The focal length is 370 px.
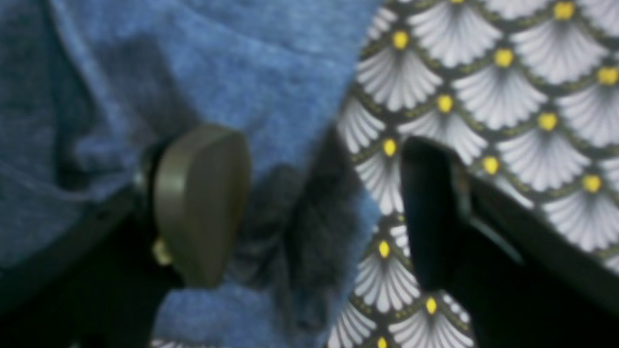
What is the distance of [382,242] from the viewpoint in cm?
14.6

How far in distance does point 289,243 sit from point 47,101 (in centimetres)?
9.1

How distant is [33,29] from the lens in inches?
4.34

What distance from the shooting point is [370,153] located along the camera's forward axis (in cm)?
14.5

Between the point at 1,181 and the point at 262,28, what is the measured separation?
102mm

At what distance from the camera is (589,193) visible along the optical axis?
0.141m

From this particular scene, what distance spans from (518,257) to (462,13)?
10.7cm

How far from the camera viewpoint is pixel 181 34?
12.1cm

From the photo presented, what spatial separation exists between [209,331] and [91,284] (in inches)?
2.98

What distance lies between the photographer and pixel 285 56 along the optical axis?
0.115 meters

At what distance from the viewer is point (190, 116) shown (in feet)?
0.418

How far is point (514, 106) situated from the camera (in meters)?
0.141

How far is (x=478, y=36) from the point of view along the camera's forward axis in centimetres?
14.0

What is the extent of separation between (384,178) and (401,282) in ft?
0.140

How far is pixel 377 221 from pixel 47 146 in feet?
0.387

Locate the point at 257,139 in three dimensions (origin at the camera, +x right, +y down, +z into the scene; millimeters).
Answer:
(-17, -11, 125)

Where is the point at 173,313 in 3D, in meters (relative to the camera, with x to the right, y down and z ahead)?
(-0.048, 0.050, 0.131)

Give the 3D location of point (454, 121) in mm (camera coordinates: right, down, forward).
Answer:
(56, -20, 142)
